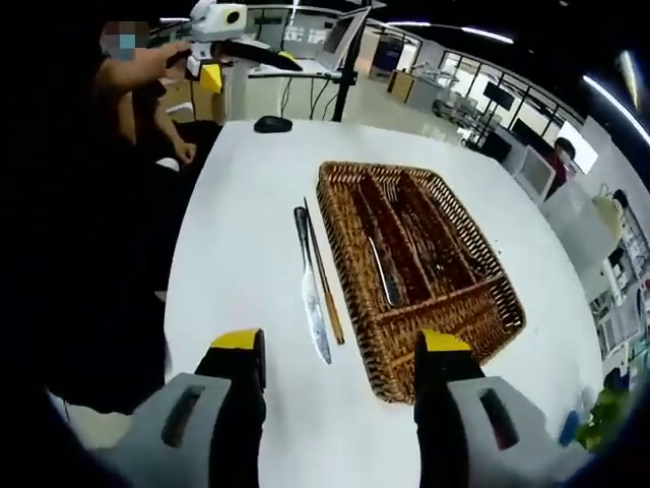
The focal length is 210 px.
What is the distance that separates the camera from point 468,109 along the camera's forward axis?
4.12 metres

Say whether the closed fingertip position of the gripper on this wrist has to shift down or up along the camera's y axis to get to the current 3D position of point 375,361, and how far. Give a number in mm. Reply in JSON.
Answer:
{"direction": "down", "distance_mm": 68}

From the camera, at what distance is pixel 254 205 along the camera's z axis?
0.32 meters

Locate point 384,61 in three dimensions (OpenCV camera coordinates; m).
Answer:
(1.387, -5.072, 4.565)

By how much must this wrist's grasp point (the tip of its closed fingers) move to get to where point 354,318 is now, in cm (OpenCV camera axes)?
(0.9, 3.6, 9.9)

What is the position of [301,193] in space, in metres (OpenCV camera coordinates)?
(-0.060, -0.073, 0.358)

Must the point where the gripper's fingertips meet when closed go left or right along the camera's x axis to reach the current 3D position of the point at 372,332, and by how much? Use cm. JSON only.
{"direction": "right", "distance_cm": 2.3}

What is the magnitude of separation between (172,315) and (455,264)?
0.39 meters

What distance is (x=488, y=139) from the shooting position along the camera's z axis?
321.5 centimetres

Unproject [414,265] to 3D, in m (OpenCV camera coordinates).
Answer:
(0.097, 0.036, 0.253)

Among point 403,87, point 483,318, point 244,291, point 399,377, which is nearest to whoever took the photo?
point 399,377

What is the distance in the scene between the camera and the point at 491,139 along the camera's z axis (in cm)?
315.1

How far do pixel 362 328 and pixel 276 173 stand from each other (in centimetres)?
30.9

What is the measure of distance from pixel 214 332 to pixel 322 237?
0.636 feet

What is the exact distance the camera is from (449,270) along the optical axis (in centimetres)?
29.4

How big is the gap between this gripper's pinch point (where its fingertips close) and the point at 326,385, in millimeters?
117

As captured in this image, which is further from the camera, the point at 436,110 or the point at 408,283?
the point at 436,110

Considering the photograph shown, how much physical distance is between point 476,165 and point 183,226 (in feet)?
3.01

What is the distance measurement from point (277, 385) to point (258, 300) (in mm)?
101

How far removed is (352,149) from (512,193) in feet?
2.16

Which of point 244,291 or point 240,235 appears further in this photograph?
point 240,235

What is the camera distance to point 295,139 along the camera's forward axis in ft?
1.56

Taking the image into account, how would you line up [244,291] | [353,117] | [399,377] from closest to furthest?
[399,377]
[244,291]
[353,117]

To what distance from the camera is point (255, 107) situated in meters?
2.61

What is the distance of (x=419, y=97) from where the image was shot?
4034 mm

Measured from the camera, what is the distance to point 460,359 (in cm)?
6.9

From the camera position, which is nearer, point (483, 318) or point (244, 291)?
point (244, 291)
